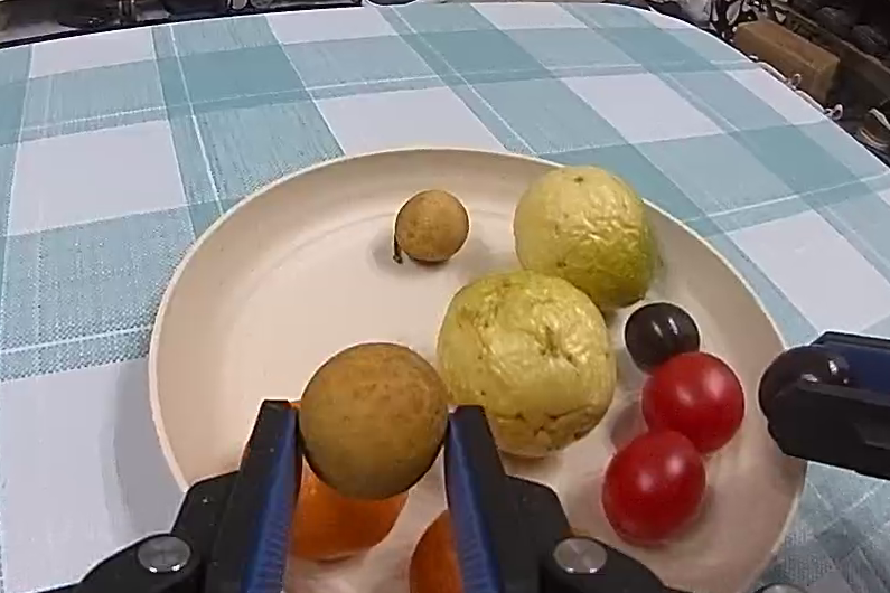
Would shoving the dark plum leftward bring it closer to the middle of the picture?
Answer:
yes
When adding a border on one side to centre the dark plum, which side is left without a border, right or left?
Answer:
left
